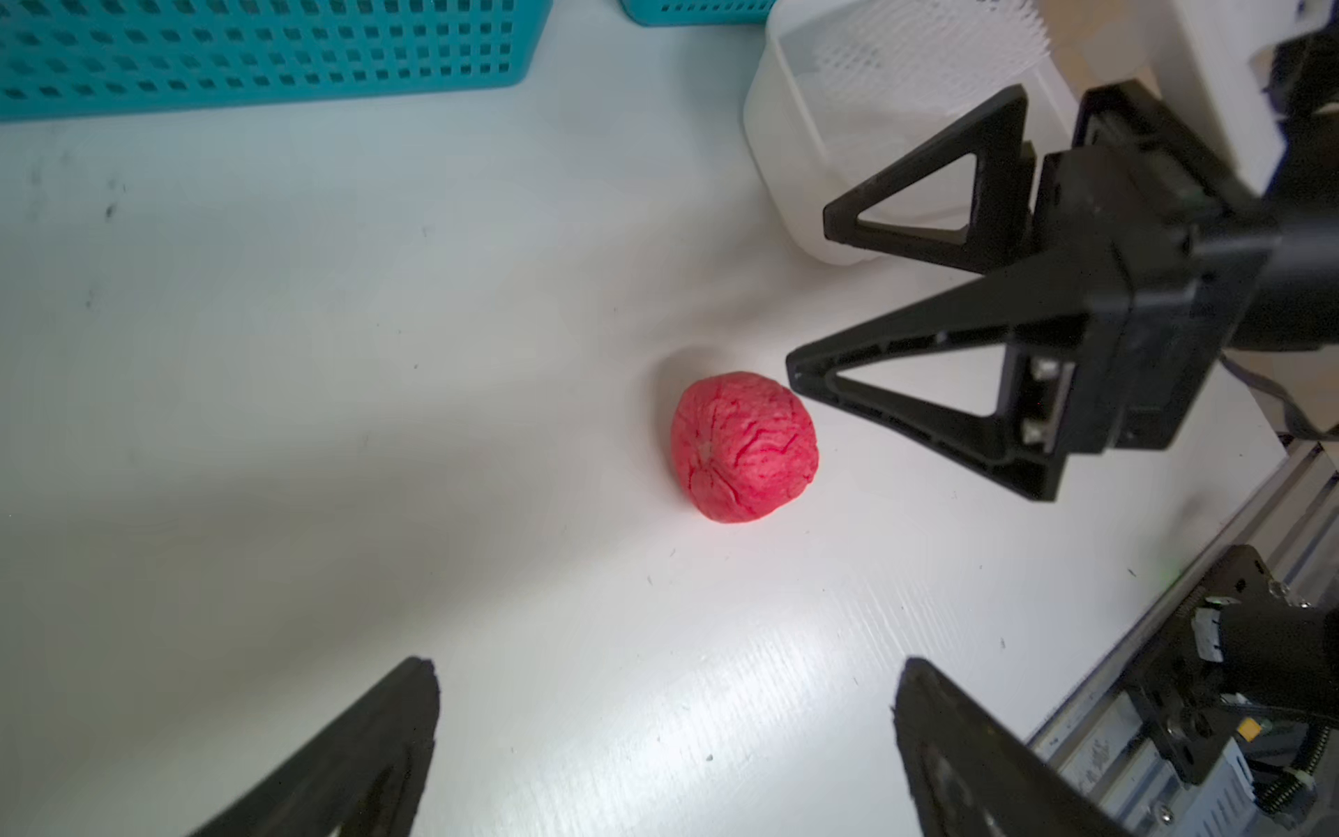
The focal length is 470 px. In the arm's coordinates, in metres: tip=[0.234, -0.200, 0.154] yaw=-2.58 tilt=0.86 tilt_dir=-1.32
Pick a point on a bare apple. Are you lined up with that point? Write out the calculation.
Bare apple: at (745, 446)
Spot straight below the gripper: (569, 629)
Error right in the picture ~ 0.070 m
Error up in the picture ~ 0.076 m
Picture right, in the arm's axes = (cos(yaw), sin(yaw)) = (cos(-2.58), sin(-2.58)) = (-0.846, -0.533)
Picture up, in the arm's axes = (-sin(yaw), cos(yaw)) = (0.533, -0.846)
Move = error right * picture right + error up * picture up = 0.070 * (-0.846, -0.533) + 0.076 * (0.533, -0.846) = (-0.019, -0.102) m
Target = tip + move = (0.234, -0.200) + (-0.019, -0.102) = (0.215, -0.302) m
Distance to move = sqrt((-0.019)**2 + (-0.102)**2) = 0.104 m
Lined up (within 0.02 m)? 0.104 >= 0.02, so no
